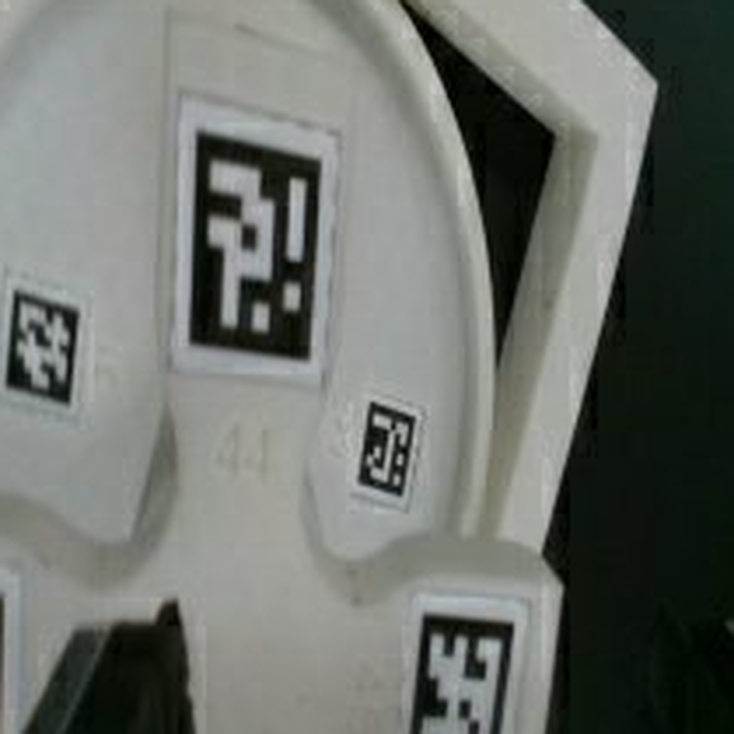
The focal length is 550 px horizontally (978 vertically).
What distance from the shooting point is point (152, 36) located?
0.623 feet

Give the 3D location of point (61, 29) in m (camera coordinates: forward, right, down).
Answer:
(0.183, -0.100, -0.062)

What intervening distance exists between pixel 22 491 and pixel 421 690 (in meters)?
0.16

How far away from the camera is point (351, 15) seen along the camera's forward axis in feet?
0.66

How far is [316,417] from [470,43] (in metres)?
0.14

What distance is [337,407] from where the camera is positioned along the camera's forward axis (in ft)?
0.73

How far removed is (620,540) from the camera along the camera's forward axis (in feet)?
0.88

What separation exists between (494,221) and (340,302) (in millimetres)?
69

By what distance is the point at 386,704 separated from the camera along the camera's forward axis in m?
0.11

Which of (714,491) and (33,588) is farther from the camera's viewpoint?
(714,491)

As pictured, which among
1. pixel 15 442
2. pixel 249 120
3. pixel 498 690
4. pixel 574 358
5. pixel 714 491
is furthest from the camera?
pixel 714 491

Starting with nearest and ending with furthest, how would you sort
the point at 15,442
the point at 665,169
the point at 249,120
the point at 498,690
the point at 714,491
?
the point at 249,120
the point at 498,690
the point at 15,442
the point at 665,169
the point at 714,491

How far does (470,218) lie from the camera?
0.21 m

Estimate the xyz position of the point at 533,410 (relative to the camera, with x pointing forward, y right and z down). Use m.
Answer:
(0.218, 0.066, 0.010)

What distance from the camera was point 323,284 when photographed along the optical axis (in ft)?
0.32

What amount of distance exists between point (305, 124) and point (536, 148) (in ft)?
0.54

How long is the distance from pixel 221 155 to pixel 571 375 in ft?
0.55

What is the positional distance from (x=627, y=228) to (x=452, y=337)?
0.09 metres

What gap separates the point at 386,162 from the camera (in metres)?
0.21

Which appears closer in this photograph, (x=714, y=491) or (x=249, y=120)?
(x=249, y=120)

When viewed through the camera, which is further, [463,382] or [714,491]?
[714,491]

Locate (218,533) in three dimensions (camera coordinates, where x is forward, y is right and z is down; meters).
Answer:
(0.097, -0.026, 0.016)

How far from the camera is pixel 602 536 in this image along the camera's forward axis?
265mm
